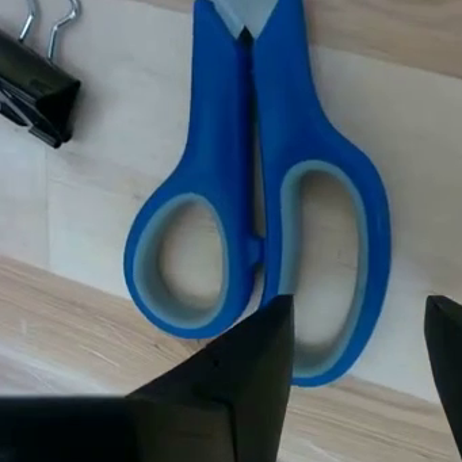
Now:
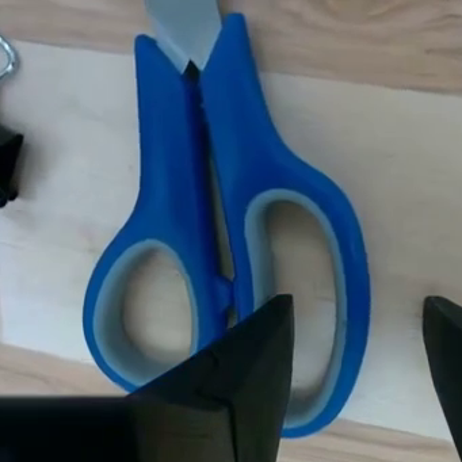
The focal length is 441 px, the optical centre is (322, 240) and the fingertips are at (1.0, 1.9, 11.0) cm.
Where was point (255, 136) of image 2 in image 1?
[299, 107]
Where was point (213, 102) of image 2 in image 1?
[263, 70]
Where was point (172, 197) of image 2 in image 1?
[215, 156]
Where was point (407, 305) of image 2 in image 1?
[423, 280]
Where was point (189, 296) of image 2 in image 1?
[222, 250]
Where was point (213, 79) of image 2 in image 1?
[265, 48]
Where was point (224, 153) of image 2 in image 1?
[268, 121]
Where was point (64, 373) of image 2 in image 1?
[104, 304]
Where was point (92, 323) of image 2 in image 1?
[132, 265]
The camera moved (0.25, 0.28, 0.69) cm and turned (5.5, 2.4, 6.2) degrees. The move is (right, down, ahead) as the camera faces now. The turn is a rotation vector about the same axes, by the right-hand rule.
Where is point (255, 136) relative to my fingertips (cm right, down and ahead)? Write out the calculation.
In image 1: (299, 107)
Lens distortion: small
With the camera's turn undone = (299, 107) rotated by (-5.5, -2.4, -6.2) degrees = (269, 156)
Shift in y = 156 - 136 = 20 px
Pixels from centre = 156 - 240 = -84 px
Depth = (focal length × move down - pixels from centre × move ahead) / shift = (441 × 0.28 - (-84) × 0.69) / 20 = (123.48 - (-57.96)) / 20 = 181.44 / 20 = 9.1 cm
Right of the camera = (x - centre x) × depth / focal length = (255 - 322) × 9.1 / 441 = -1.4 cm
Down from the camera = (y - centre y) × depth / focal length = (136 - 240) × 9.1 / 441 = -2.1 cm
From the fingertips = (right, down, depth) - fingertips = (-1.4, -2.1, 9.1) - (1.0, 1.9, 11.0) = (-2.4, -4.0, -1.9) cm
Is that point where the fingertips would close? no
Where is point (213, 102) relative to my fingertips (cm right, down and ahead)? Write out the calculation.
In image 1: (263, 70)
Lens distortion: small
With the camera's turn undone = (263, 70) rotated by (-5.5, -2.4, -6.2) degrees = (231, 124)
Shift in y = 124 - 102 = 22 px
Pixels from centre = 124 - 240 = -116 px
Depth = (focal length × move down - pixels from centre × move ahead) / shift = (441 × 0.28 - (-116) × 0.69) / 22 = (123.48 - (-80.04)) / 22 = 203.52 / 22 = 9.3 cm
Right of the camera = (x - centre x) × depth / focal length = (213 - 322) × 9.3 / 441 = -2.3 cm
Down from the camera = (y - centre y) × depth / focal length = (102 - 240) × 9.3 / 441 = -2.9 cm
From the fingertips = (right, down, depth) - fingertips = (-2.3, -2.9, 9.3) - (1.0, 1.9, 11.0) = (-3.3, -4.8, -1.7) cm
Is that point where the fingertips would close? no
